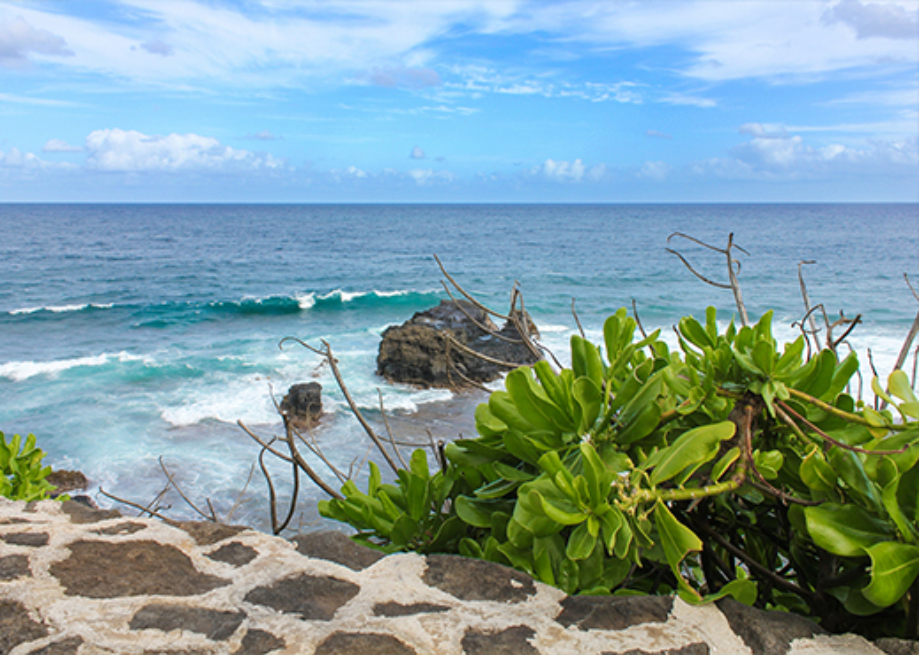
Quick check: how far is the grey stone @ (130, 570) from the green leaf @ (691, 450)?
A: 54 in
B: 21 in
C: 13 in
D: 34 in
D
At what distance from the camera does the grey stone @ (130, 570) appear?
A: 24 in
B: 48 in
B
the depth at the green leaf @ (691, 450)?
A: 42 in
B: 85 in
A
Tell me whether the point at (826, 478) is closer to the camera than the point at (27, 462).
A: Yes
B: No
A
Need depth of the point at (833, 477) from the camera.
A: 195 in
B: 43 in
C: 20 in
D: 91 in
B
